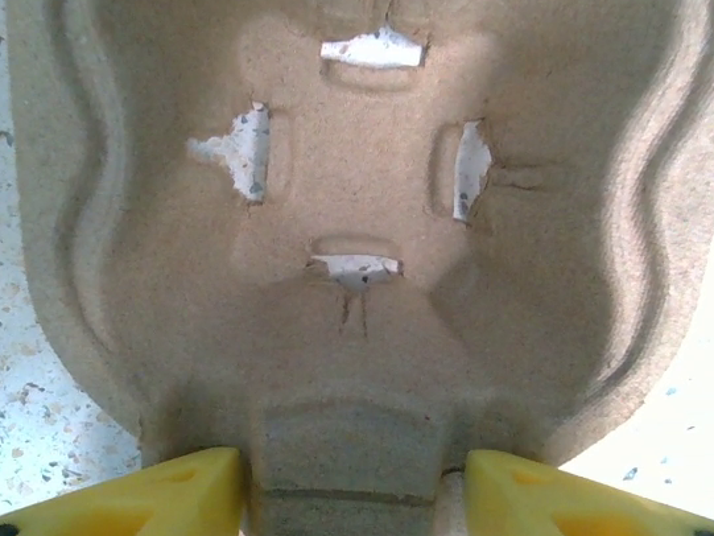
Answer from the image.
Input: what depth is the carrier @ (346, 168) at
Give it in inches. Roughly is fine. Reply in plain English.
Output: 5 in or so.
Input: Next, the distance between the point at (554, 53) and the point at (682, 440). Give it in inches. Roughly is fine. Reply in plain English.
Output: approx 4 in
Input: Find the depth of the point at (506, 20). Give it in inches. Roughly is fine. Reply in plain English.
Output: That's 4 in.
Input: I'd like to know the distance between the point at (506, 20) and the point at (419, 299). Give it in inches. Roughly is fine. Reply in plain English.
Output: Straight line: 2 in.
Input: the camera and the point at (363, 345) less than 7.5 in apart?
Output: Yes
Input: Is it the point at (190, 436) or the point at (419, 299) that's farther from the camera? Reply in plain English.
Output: The point at (419, 299), I'd say.
